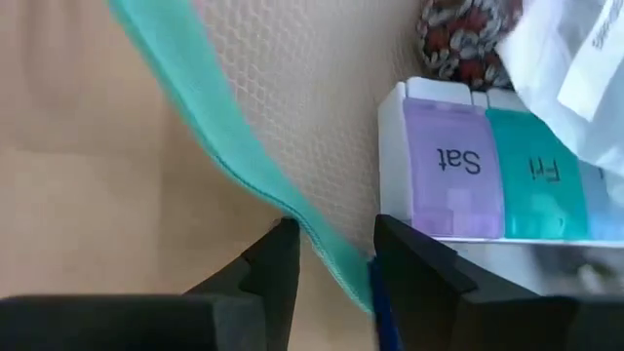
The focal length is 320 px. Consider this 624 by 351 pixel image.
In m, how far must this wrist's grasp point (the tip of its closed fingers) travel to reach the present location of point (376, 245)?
0.012

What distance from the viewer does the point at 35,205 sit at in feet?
0.303

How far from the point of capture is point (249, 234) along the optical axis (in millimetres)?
107

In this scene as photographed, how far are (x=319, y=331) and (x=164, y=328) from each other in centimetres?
8.4

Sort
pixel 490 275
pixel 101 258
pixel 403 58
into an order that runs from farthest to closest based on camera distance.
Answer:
pixel 403 58, pixel 101 258, pixel 490 275

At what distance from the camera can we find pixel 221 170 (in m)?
0.105

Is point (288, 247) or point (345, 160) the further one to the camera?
point (345, 160)

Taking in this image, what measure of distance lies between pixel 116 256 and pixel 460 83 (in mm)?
133

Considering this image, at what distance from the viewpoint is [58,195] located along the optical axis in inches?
3.72

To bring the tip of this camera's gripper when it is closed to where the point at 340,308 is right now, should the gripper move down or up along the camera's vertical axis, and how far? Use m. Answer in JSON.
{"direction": "down", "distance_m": 0.028}

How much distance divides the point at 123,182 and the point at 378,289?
0.091 metres

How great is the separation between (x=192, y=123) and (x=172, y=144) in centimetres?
1.0

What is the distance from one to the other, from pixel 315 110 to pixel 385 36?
0.045 metres

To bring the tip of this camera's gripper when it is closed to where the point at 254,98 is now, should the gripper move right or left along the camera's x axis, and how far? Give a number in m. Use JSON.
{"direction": "left", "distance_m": 0.031}

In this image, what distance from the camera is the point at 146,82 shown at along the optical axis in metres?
0.106

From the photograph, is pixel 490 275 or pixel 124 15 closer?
pixel 490 275

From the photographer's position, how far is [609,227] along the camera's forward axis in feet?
0.351

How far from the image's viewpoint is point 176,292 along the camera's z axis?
9.8 centimetres

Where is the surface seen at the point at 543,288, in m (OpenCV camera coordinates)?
(0.087, 0.042, 0.118)

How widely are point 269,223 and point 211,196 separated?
0.85 inches

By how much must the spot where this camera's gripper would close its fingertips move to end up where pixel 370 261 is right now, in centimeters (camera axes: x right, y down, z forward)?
(1.0, 1.2, 0.4)

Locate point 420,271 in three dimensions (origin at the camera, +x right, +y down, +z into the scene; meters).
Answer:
(0.025, 0.022, 0.072)

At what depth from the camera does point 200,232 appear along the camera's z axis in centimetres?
10.3

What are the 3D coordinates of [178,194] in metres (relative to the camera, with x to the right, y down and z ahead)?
(-0.043, 0.006, 0.103)

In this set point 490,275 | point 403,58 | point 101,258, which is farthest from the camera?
point 403,58

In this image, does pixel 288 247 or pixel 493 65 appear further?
pixel 493 65

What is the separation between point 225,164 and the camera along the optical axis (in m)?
0.103
